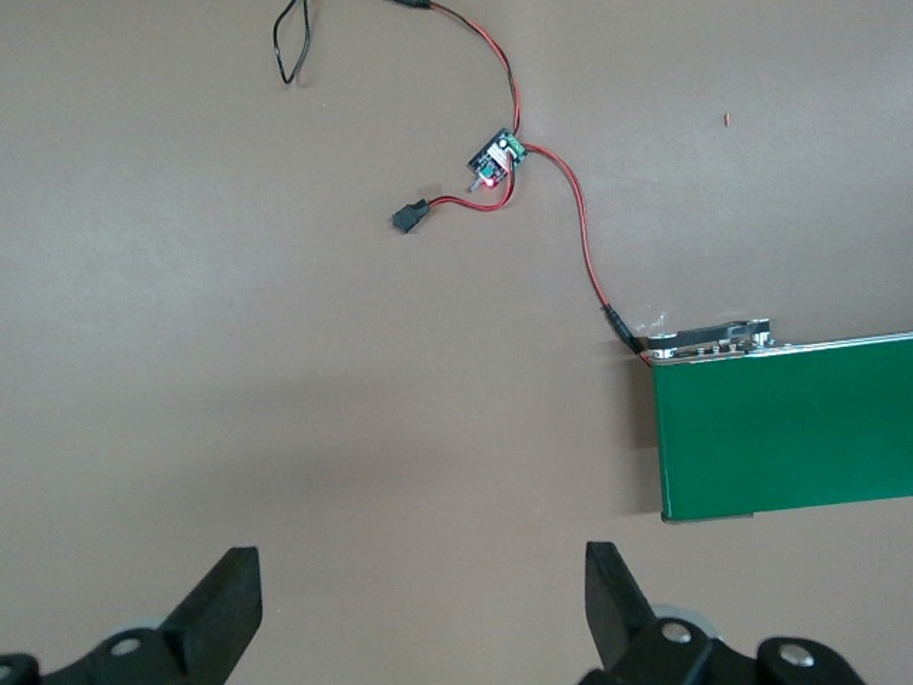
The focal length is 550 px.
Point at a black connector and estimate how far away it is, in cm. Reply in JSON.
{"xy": [410, 214], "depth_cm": 54.6}
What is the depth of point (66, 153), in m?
0.562
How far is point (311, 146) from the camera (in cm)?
55.2
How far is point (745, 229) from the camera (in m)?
0.546
